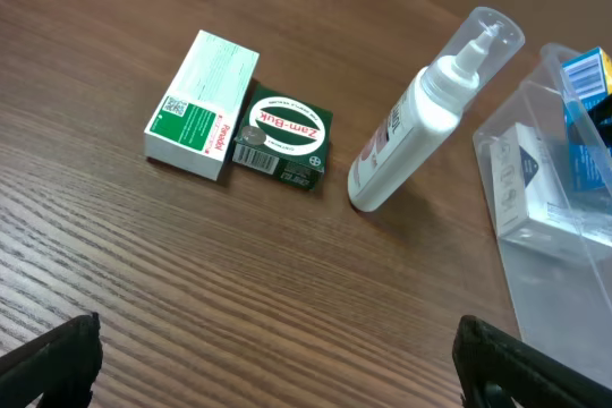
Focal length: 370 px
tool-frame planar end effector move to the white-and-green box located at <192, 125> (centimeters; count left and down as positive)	5.5, -1.4
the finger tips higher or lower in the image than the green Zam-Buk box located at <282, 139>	lower
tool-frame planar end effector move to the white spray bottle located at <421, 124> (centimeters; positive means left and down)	-7.8, -2.4
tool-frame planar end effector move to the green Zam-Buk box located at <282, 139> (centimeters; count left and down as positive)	-0.3, 0.0
